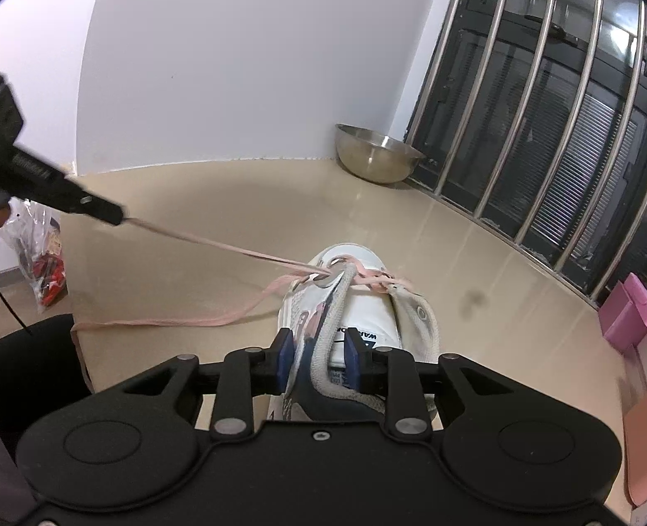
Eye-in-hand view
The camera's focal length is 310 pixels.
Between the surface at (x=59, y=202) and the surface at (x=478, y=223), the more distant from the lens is the surface at (x=478, y=223).
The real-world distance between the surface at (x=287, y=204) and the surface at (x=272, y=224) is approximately 7.8 cm.
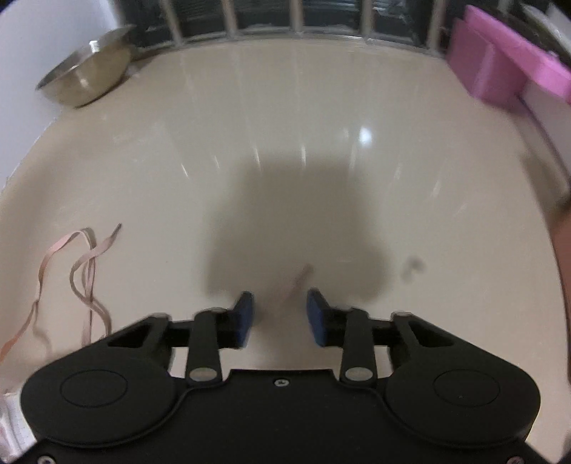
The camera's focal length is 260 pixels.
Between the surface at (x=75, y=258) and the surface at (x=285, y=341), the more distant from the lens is the surface at (x=75, y=258).
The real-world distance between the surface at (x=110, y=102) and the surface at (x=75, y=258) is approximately 37.0 cm.
